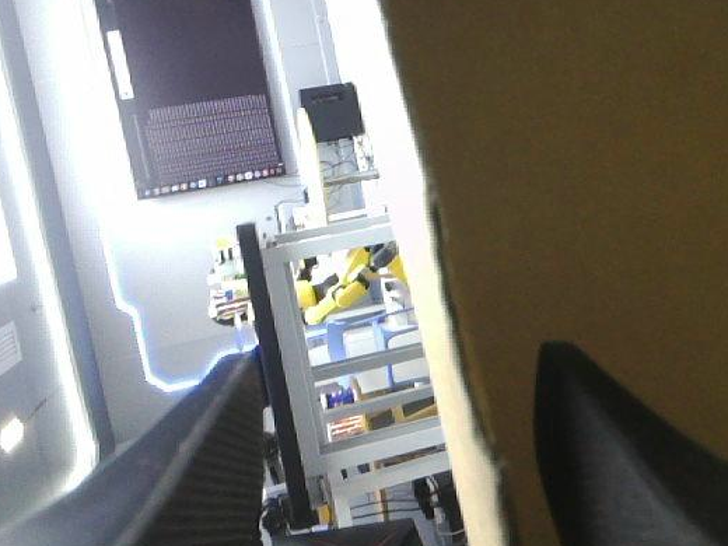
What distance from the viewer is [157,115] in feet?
16.891

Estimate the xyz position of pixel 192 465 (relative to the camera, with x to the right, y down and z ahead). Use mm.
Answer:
(-20, 23, 85)

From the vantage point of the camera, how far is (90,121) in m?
5.107

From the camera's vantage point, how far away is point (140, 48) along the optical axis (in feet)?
16.620

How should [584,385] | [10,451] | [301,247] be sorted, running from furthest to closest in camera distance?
[10,451]
[301,247]
[584,385]

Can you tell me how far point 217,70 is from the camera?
5156 millimetres

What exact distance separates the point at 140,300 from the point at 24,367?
0.970 meters

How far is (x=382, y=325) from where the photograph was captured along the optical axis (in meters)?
4.742

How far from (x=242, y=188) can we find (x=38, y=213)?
139.2 centimetres

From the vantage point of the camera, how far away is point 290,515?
75.81 inches

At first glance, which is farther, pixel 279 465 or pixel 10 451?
pixel 10 451

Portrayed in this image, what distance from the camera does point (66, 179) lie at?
515.1 centimetres

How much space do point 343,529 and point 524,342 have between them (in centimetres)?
192.0

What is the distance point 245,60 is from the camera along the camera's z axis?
5170 mm

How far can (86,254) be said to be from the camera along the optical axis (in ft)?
17.195

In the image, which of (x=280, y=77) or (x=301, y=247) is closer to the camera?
(x=301, y=247)

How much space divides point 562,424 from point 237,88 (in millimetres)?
5375

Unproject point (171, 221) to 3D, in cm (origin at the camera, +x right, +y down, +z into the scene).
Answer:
(-144.9, -39.1, 528.2)

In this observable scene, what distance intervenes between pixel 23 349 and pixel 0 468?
0.739 meters

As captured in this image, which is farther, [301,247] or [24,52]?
[24,52]

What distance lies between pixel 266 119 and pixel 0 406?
258.4 cm

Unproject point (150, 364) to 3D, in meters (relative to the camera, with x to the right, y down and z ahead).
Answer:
(-1.613, 0.687, 5.419)

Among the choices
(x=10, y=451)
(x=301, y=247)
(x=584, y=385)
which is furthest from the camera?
(x=10, y=451)
